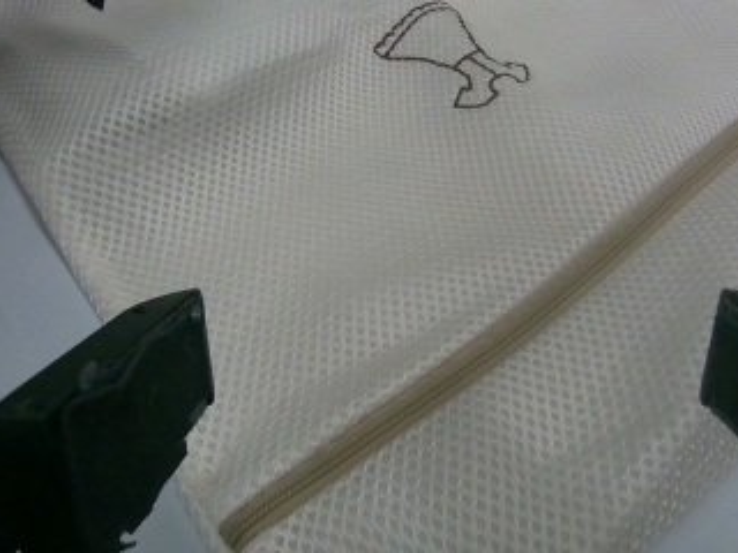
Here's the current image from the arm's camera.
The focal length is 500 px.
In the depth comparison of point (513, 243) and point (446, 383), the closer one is point (446, 383).
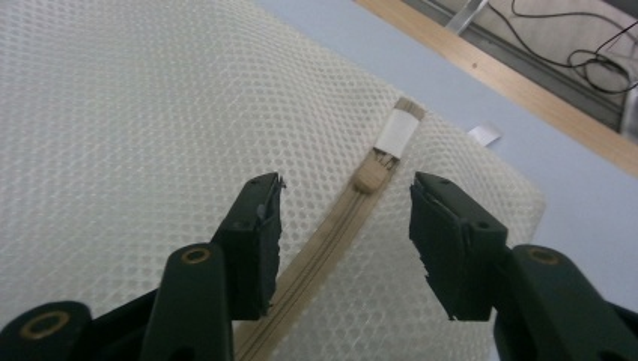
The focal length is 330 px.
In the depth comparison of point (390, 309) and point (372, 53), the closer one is point (390, 309).
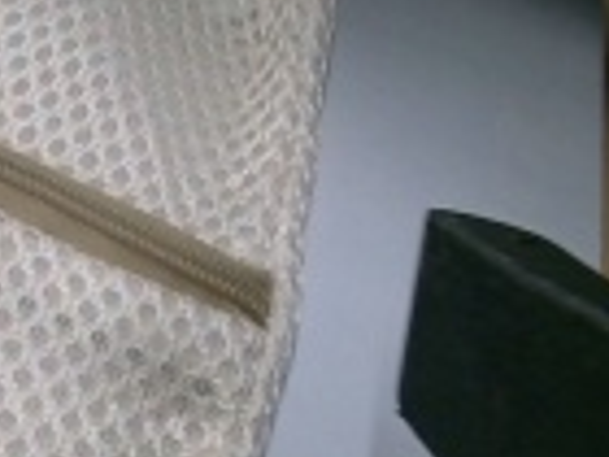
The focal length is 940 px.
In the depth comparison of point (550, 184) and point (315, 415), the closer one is point (315, 415).
